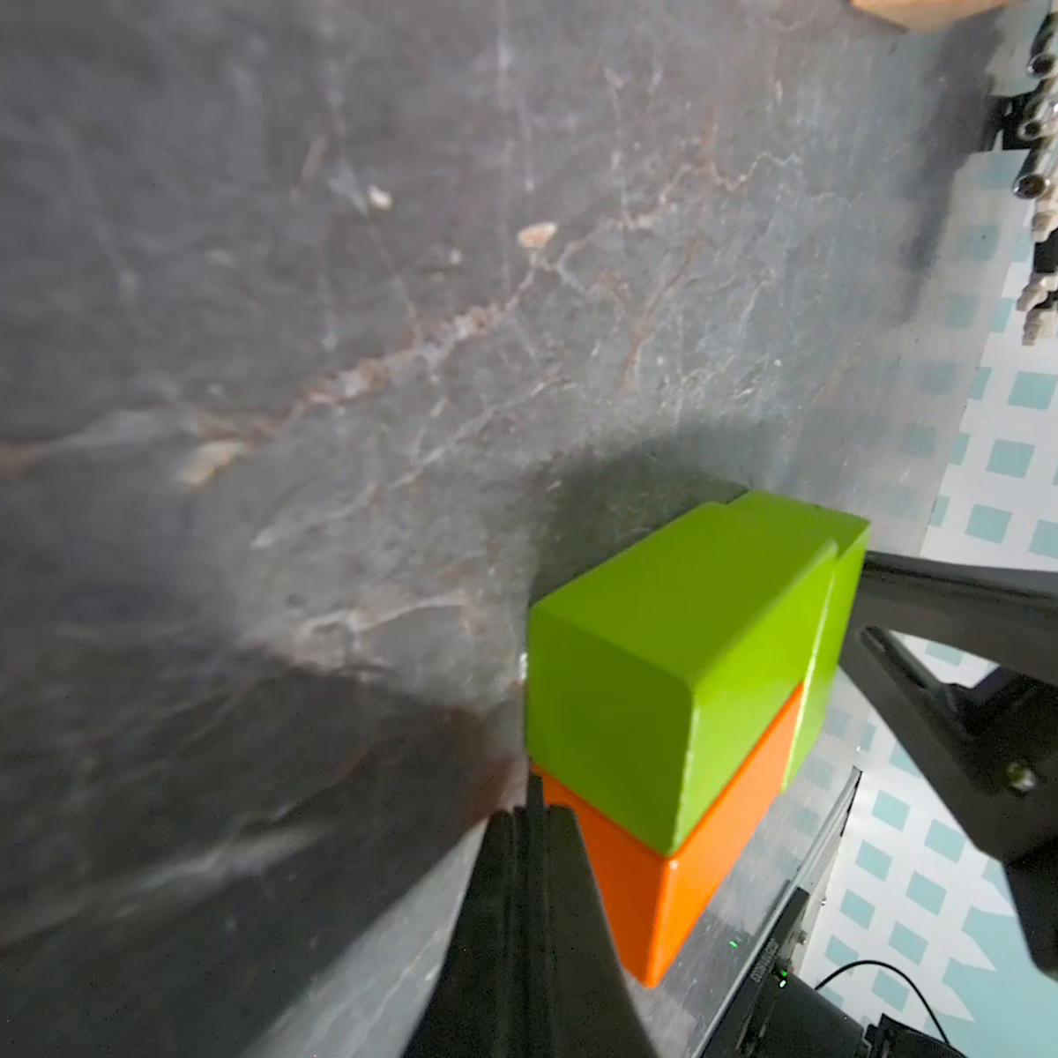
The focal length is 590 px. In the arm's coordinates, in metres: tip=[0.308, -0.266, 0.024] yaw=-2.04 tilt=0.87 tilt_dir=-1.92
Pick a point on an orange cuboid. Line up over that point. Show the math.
Orange cuboid: pixel (659, 890)
Where the gripper would land: (479, 815)
Offset right in the image ≈ 0.011 m
Offset up in the image ≈ -0.004 m
Image right, in the arm's axes = (cos(yaw), sin(yaw)) = (cos(-2.04), sin(-2.04)) = (-0.452, -0.892)
Image up, in the arm's axes = (-sin(yaw), cos(yaw)) = (0.892, -0.452)
Move = offset right * image right + offset up * image up = 0.011 * (-0.452, -0.892) + (-0.004) * (0.892, -0.452) = (-0.009, -0.008) m
Goal = tip + move = (0.308, -0.266) + (-0.009, -0.008) = (0.299, -0.274) m
Length of the move = sqrt((-0.009)^2 + (-0.008)^2) = 0.012 m
Already lined up (within 0.02 m)? 0.012 < 0.02, so yes
